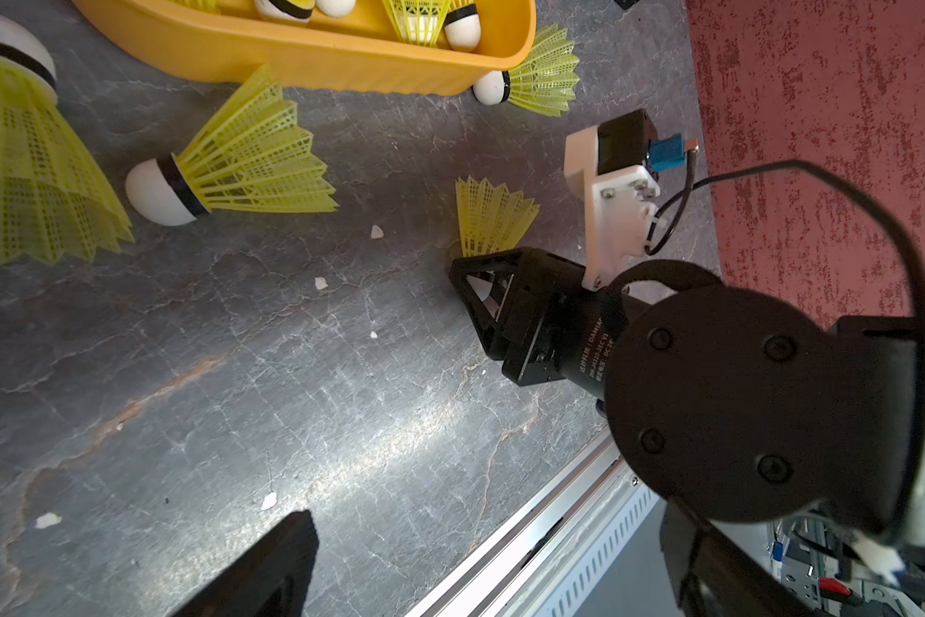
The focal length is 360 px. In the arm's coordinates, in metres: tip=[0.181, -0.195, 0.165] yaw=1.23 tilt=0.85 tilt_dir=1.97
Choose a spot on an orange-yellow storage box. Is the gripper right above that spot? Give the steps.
Orange-yellow storage box: pixel (336, 62)
Where the gripper would land: (321, 425)
Error right in the picture ≈ -0.010 m (as if seen from straight overhead; perspective puts the point's pixel right of the landing spot)
Error up in the picture ≈ 0.174 m
Picture right, in the arm's axes = (cos(yaw), sin(yaw)) = (cos(1.23), sin(1.23)) = (0.334, 0.942)
Picture up, in the arm's axes = (-sin(yaw), cos(yaw)) = (-0.942, 0.334)
Move = error right · picture right + error up · picture up = -0.010 · (0.334, 0.942) + 0.174 · (-0.942, 0.334) = (-0.167, 0.049) m
Target = tip + move = (0.181, -0.195) + (-0.167, 0.049) = (0.014, -0.146) m
Distance to move = √((-0.167)² + 0.049²) = 0.174 m
Lined up (within 0.02 m)? 0.174 ≥ 0.02, so no
